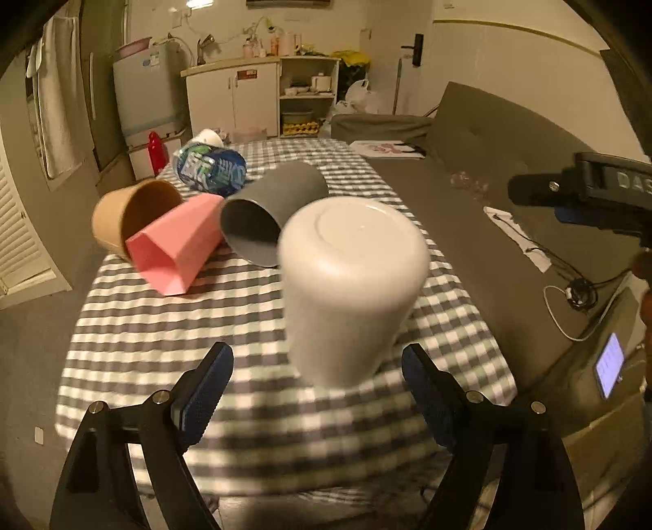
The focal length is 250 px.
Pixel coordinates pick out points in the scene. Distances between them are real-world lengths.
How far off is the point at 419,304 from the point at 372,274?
0.134m

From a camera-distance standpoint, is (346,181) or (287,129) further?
(287,129)

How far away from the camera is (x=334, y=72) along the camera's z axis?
1.573 metres

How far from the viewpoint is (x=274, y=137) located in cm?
180.6

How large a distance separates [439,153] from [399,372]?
4.066 feet

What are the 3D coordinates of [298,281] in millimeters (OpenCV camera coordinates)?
(-7, 1, 95)

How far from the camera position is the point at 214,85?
52.99 inches

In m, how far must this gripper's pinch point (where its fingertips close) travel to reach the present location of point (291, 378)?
0.044

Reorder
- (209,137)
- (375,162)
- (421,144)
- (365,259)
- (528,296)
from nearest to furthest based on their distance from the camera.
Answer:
(365,259) < (209,137) < (528,296) < (375,162) < (421,144)

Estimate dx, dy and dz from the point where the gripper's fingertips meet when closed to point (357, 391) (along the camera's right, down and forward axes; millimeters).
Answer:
(27, 40, 22)

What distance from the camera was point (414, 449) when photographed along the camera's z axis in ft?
0.402

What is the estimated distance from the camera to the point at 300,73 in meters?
1.604

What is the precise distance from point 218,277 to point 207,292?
0.063 feet

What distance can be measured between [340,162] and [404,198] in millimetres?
427

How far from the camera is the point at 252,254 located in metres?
0.234

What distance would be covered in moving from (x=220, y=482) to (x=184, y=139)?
85.03 inches

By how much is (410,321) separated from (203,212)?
20.0 centimetres

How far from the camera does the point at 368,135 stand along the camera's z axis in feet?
3.586

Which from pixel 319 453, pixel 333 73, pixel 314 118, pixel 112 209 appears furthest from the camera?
pixel 314 118

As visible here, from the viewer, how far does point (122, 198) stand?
0.170 metres

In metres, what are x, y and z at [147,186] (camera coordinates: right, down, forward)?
(-0.162, -0.089, 0.188)

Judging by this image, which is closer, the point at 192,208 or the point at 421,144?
the point at 192,208

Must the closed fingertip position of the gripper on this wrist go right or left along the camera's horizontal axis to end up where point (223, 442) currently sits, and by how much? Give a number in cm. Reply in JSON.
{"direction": "left", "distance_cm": 5.6}

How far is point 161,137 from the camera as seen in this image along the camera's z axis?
4.680 feet

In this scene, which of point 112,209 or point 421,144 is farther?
point 421,144

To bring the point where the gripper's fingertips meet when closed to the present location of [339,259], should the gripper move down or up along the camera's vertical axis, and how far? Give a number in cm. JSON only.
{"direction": "up", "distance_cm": 4.2}

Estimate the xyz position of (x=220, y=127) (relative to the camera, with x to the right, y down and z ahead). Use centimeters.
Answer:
(-76.2, -120.5, 162.1)
